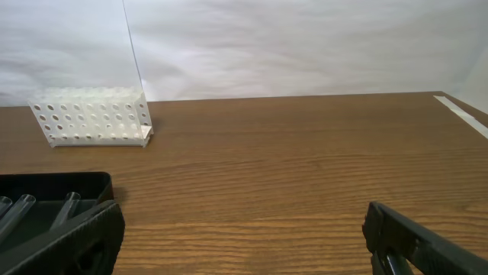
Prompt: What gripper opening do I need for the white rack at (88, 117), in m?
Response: 0.103

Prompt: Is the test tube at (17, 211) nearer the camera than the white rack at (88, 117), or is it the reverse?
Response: test tube

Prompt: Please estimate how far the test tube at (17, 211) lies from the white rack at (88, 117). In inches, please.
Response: 6.9

